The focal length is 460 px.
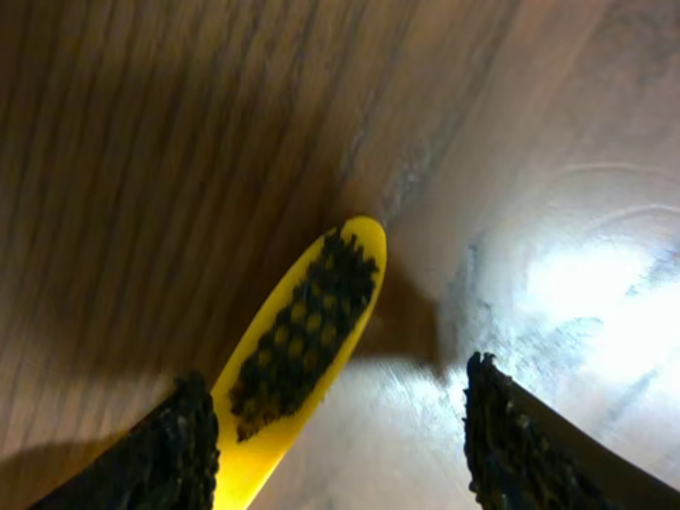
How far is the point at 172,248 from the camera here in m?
0.102

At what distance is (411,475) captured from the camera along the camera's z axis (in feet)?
0.391

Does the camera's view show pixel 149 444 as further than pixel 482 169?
No

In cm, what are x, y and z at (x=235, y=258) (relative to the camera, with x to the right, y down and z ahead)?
(-2.3, 0.1, 10.3)

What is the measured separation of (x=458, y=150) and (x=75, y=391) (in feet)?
0.356

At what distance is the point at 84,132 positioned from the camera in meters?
0.096

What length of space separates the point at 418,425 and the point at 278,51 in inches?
3.62

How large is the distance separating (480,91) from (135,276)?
85mm

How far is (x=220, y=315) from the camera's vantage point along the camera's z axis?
0.351 feet

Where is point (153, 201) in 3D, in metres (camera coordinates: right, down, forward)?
(-0.041, -0.012, 0.100)

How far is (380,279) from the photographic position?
9.9 centimetres

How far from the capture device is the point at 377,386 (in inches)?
4.41

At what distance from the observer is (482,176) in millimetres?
97

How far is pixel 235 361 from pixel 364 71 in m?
0.065

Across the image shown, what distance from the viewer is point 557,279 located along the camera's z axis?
104 millimetres

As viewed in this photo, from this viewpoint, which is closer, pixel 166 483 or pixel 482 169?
pixel 166 483

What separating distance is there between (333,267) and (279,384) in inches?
1.08

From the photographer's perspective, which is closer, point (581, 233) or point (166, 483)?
point (166, 483)

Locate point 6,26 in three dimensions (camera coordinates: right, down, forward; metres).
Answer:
(-0.067, -0.046, 0.090)

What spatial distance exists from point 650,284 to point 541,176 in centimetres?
3.6

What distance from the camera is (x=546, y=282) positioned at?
10.4 cm
